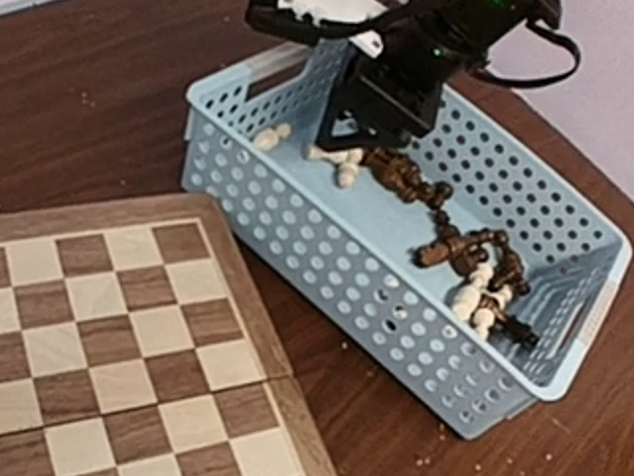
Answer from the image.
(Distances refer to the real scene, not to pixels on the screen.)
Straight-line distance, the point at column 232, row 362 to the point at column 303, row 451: 64 mm.
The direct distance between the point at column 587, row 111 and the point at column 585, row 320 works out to 449 mm.
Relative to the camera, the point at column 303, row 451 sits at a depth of 343 mm.
